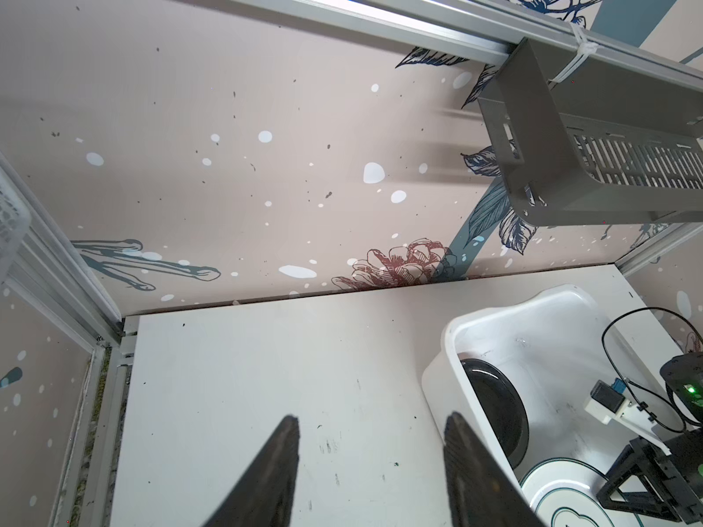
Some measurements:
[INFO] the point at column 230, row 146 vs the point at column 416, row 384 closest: The point at column 230, row 146
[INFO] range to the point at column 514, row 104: 23 cm
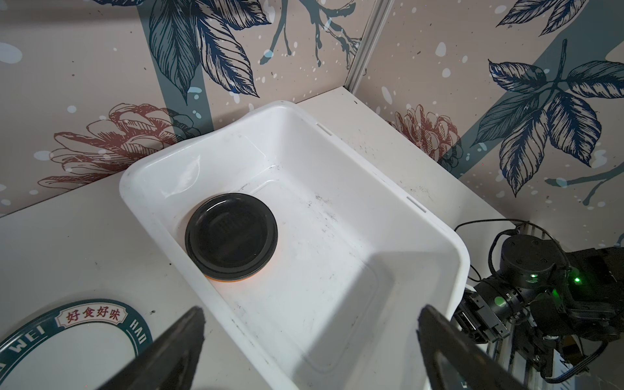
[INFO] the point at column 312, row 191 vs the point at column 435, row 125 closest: The point at column 312, row 191
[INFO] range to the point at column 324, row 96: 76 cm
